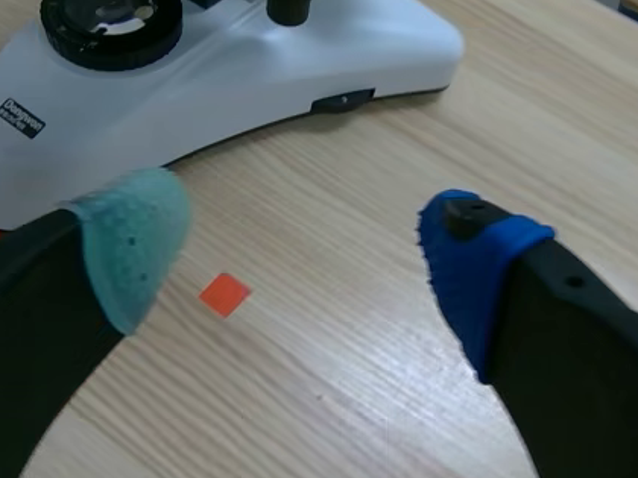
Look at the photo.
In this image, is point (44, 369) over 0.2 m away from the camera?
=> Nope.
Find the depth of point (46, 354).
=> 0.107 m.
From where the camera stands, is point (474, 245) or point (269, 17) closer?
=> Point (474, 245).
